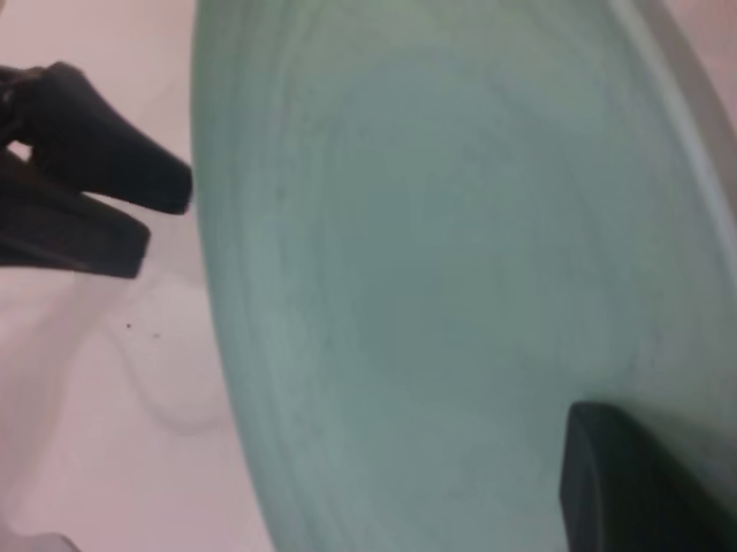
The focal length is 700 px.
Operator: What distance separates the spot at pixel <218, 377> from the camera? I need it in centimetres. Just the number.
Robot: 42.8
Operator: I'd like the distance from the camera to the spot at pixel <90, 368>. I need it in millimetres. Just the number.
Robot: 502
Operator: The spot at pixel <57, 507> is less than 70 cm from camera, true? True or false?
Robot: True.
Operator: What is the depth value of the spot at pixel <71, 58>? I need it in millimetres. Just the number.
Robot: 636
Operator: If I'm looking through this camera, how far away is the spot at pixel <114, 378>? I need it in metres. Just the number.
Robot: 0.483
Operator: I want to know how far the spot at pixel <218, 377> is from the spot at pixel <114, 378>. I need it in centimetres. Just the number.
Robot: 9.9
